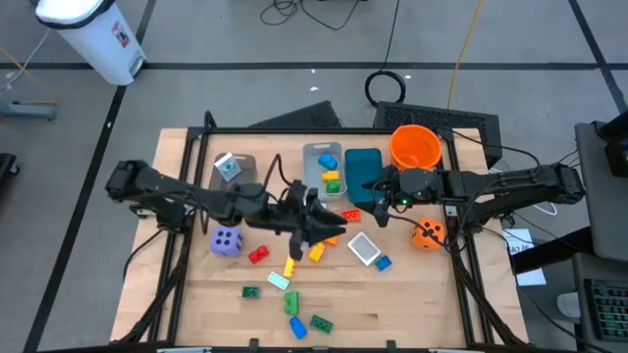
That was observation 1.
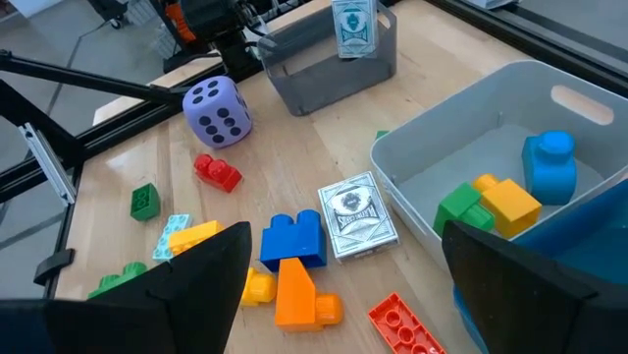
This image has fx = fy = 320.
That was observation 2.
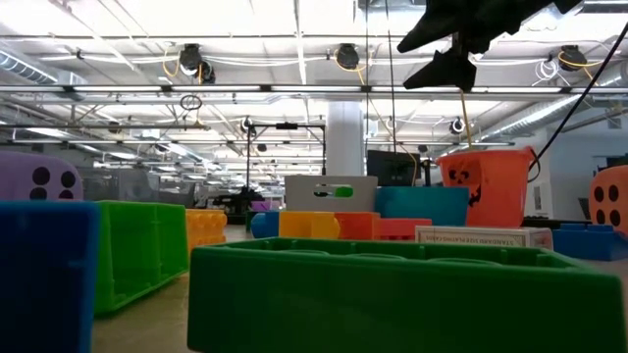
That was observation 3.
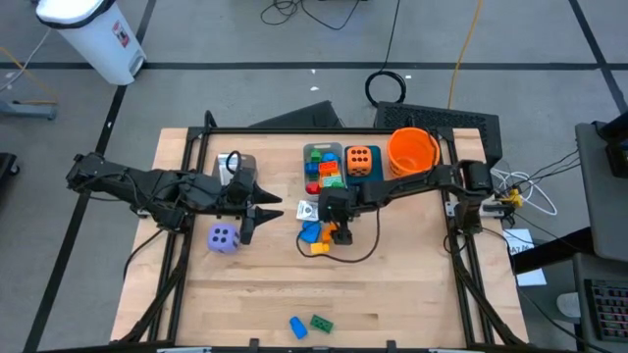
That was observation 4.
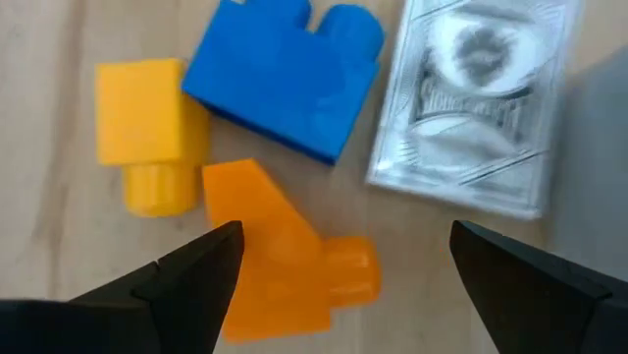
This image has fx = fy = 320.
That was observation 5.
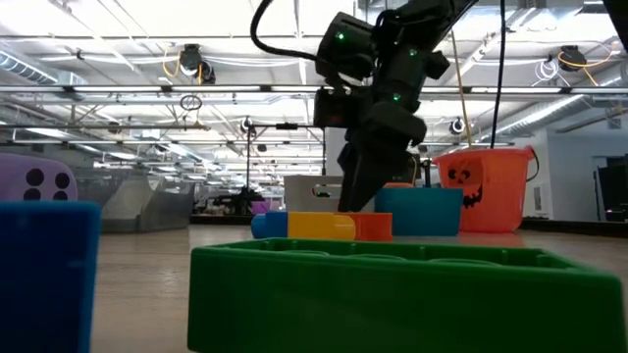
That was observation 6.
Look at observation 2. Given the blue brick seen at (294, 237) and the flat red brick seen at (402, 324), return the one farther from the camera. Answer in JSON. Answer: {"result": "blue brick"}
